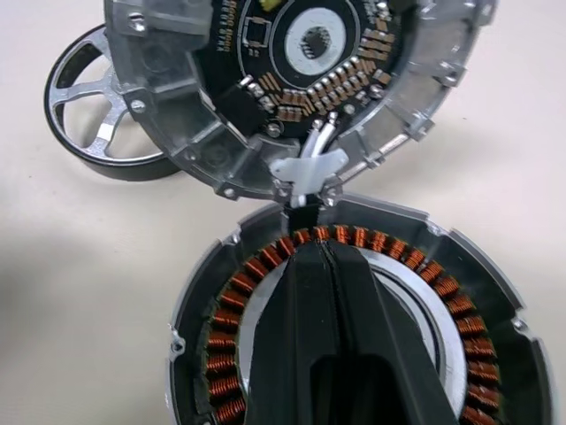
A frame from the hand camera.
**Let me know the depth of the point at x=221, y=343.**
9.5 cm

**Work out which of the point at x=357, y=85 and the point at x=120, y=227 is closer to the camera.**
the point at x=357, y=85

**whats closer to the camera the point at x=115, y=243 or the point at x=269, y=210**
the point at x=269, y=210

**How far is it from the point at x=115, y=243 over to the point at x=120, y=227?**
0.8 cm

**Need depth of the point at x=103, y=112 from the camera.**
17.7 cm

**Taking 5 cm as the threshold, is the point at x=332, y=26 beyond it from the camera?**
yes

